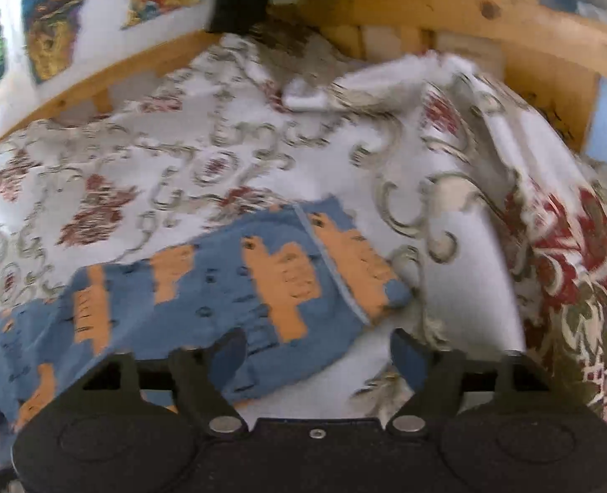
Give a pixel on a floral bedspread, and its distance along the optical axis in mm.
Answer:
(272,138), 379 mm

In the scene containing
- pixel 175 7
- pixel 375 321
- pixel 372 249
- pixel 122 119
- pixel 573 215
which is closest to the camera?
pixel 573 215

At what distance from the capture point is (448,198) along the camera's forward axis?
0.167m

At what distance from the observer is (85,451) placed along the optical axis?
0.037 metres

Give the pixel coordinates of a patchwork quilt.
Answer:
[63,25]

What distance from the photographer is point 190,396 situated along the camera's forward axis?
6.3 cm

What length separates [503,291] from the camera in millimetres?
130

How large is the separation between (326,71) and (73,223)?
1.473 feet

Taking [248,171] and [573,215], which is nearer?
[573,215]

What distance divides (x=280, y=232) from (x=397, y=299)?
0.368ft

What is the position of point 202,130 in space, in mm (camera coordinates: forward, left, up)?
(465, 165, 189)

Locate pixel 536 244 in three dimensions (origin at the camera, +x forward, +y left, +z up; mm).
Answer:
(119, -111, 2)

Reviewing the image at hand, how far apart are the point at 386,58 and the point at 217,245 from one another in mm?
448

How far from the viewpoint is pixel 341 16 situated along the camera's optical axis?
1.629 feet

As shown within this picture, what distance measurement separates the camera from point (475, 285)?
0.139 m

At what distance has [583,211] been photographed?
116 mm

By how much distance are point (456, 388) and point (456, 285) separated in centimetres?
9.7

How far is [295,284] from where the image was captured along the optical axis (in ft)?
0.696

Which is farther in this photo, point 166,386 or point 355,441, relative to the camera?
point 166,386
